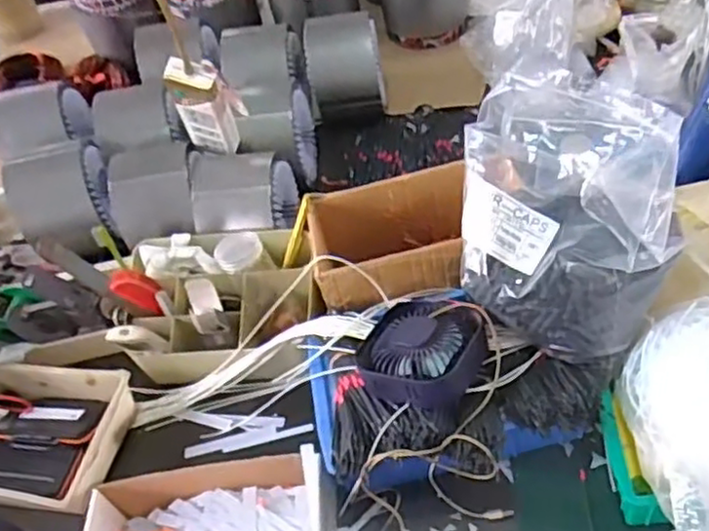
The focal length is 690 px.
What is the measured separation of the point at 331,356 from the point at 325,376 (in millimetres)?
24

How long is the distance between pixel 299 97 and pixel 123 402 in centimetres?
51.5

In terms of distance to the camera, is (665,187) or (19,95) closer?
(665,187)

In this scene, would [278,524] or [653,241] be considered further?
[278,524]

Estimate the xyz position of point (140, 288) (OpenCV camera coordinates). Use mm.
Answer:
(-233, 31, 832)

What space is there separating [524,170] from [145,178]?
51.5cm

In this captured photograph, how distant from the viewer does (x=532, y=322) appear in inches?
27.08

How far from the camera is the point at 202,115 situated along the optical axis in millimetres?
951

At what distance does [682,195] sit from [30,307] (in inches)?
32.64

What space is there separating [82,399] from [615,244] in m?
0.66

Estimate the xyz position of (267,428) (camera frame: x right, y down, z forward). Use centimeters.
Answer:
(-10.4, 20.2, 85.9)

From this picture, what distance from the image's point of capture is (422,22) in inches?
52.79

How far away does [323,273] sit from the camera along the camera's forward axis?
82.3cm

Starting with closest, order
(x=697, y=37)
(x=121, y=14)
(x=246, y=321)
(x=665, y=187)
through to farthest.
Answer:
(x=665, y=187) → (x=246, y=321) → (x=697, y=37) → (x=121, y=14)

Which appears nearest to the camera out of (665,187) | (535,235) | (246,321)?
(665,187)

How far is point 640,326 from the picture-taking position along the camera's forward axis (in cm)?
69.0

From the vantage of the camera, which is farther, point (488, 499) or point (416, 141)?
point (416, 141)

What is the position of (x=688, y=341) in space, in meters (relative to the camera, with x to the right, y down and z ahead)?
(0.333, 0.074, 0.647)

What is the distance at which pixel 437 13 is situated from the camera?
1.34 meters

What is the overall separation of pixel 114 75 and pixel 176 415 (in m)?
0.73

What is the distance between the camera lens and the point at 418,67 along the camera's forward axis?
53.16 inches

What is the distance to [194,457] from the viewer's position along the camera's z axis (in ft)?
2.76

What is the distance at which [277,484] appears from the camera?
772 mm
